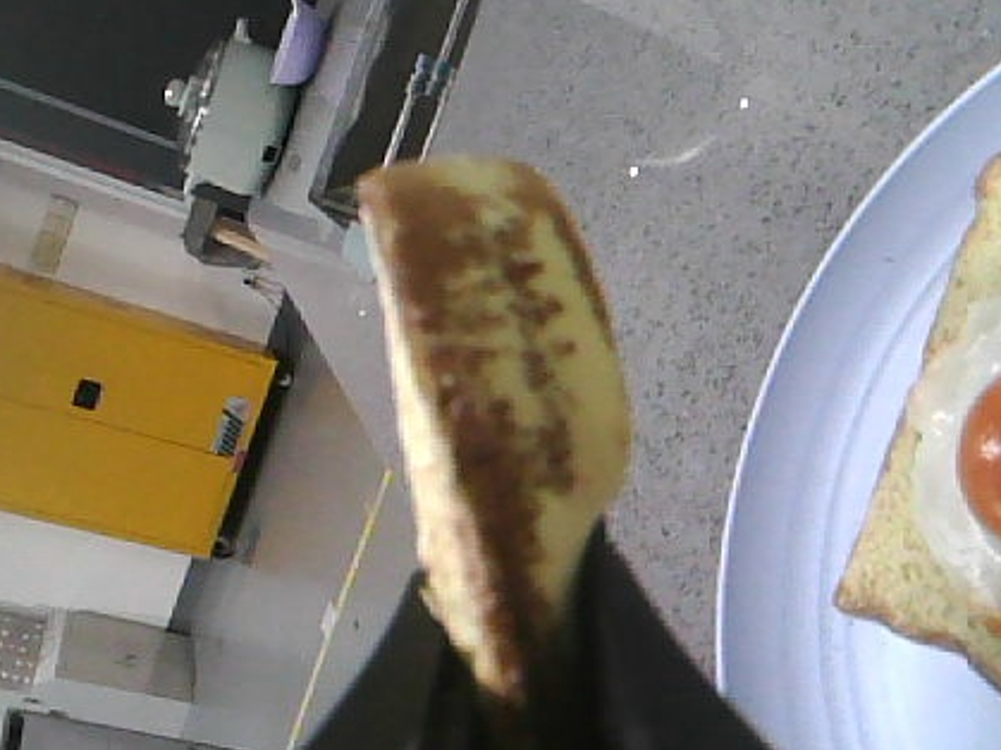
the bread near (500,340) how wide
Answer: 0.020 metres.
How far off is the bread near (500,340) from whoever took this picture?
Answer: 0.098 metres.
Please estimate the real-world length of the bread near (500,340), taking its longest visible dimension.
Answer: 0.043 metres.
